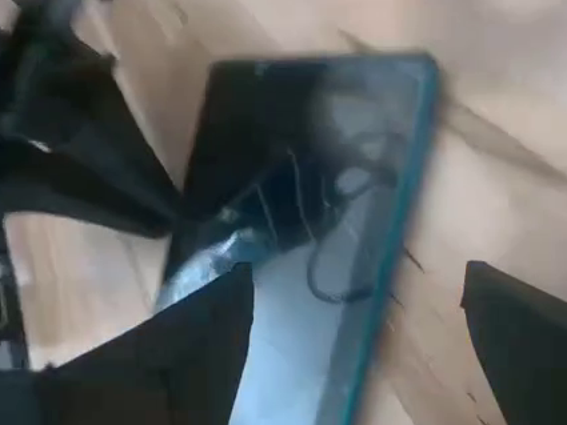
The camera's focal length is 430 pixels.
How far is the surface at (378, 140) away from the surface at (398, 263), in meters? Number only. 0.039
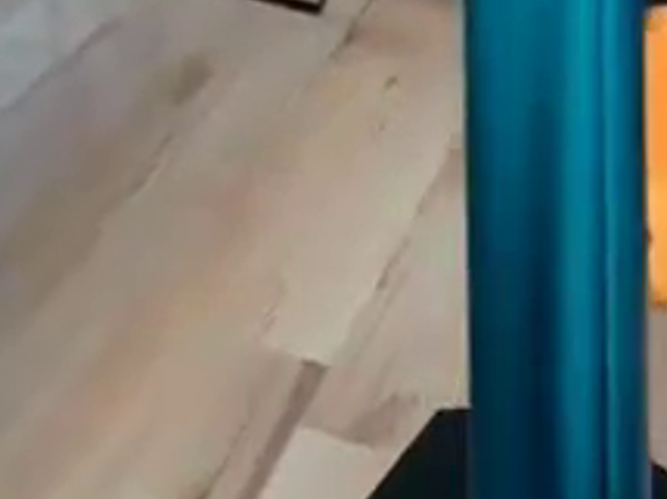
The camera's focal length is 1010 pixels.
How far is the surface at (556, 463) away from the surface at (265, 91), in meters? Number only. 0.518
